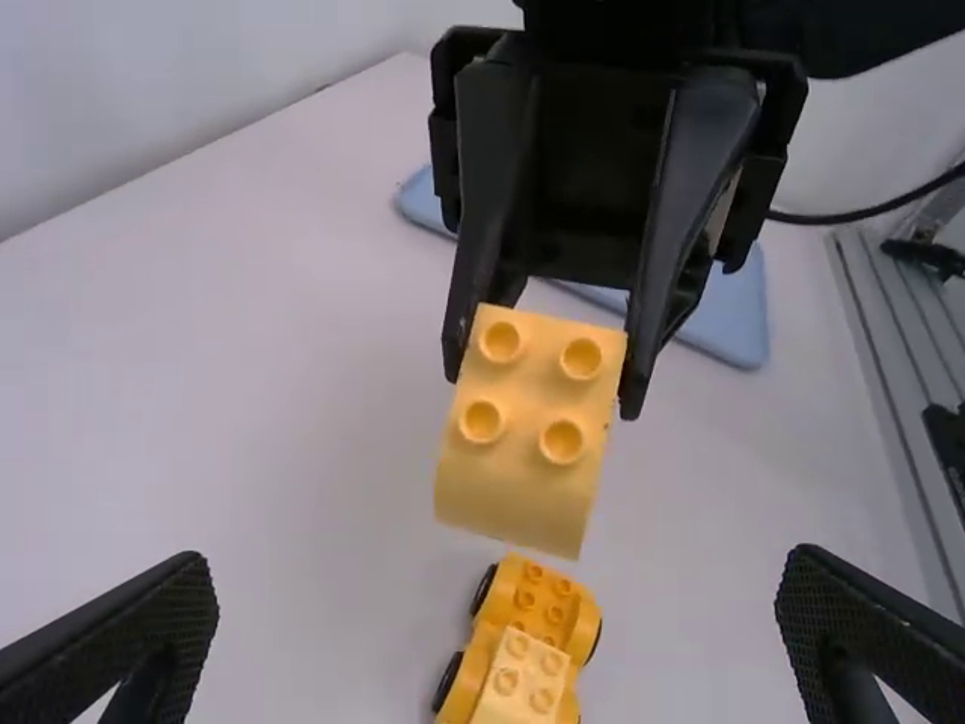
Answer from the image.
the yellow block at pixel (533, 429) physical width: 1.2 inches
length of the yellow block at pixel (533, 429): 1.8 inches
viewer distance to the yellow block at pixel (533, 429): 4.4 inches
